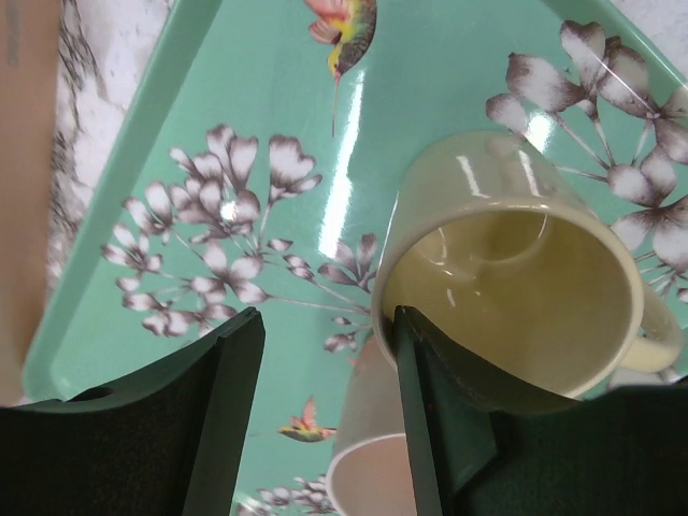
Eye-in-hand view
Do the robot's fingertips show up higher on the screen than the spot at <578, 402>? yep
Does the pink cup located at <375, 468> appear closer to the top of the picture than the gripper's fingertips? nope
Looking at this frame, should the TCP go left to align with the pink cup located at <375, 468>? nope
